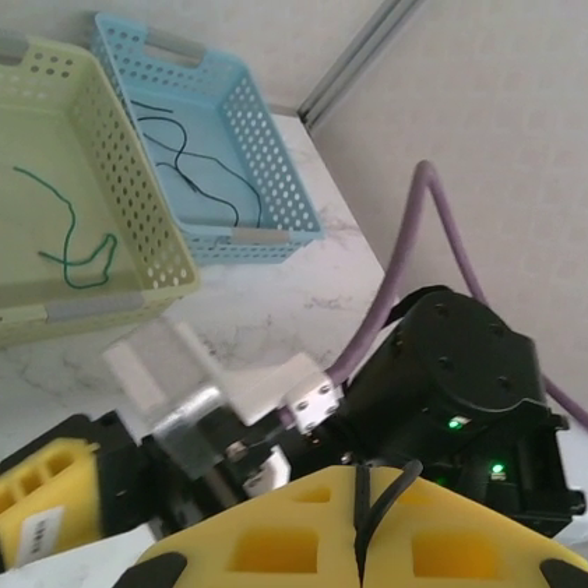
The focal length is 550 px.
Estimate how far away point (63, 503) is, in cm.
21.0
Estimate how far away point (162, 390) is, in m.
0.16
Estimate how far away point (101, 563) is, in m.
0.42
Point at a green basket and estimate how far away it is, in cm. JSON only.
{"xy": [4, 101], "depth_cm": 54.9}
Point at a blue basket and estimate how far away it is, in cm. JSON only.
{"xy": [200, 87], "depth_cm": 74.2}
